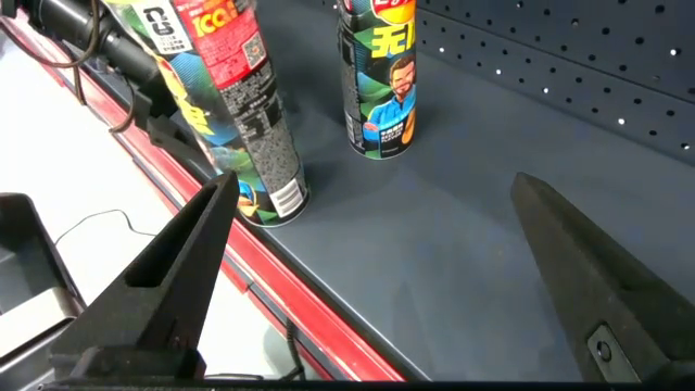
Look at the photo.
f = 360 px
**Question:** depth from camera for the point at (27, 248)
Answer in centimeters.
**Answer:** 47.5 cm

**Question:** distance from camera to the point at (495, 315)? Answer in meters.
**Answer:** 0.244 m

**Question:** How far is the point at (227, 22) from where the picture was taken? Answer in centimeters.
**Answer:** 17.3 cm

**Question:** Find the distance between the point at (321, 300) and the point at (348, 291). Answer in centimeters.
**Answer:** 2.0 cm

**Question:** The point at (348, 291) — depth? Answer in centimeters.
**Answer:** 26.4 cm

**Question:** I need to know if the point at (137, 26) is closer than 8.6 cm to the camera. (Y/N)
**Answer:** N

